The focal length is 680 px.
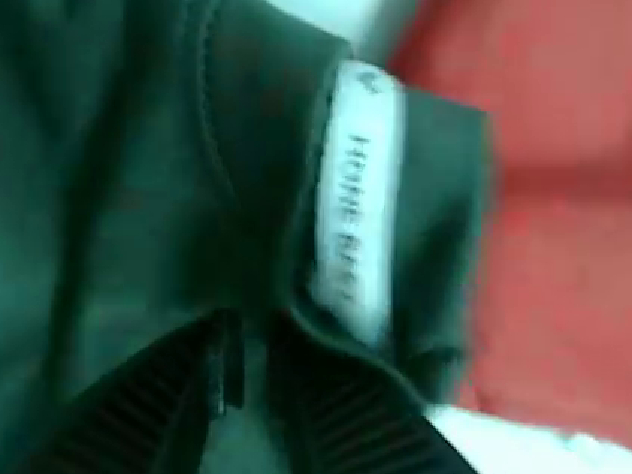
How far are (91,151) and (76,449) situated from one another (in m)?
0.056

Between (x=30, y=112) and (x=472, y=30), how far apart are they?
0.267ft

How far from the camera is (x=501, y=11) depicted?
123mm

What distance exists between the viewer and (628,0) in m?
0.123

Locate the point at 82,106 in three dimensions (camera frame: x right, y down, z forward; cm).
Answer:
(-4.3, -2.4, 12.2)

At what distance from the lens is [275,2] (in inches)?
5.12

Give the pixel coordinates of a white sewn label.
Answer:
(359, 220)

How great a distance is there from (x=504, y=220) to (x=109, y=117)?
0.074 meters

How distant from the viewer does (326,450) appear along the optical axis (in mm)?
95

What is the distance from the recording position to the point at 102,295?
0.127m

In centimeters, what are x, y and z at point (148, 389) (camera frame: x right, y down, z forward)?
(-2.6, 2.4, 10.6)

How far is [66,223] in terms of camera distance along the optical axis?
0.414ft

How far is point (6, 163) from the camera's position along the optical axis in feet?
0.399

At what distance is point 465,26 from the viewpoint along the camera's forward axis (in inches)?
4.88
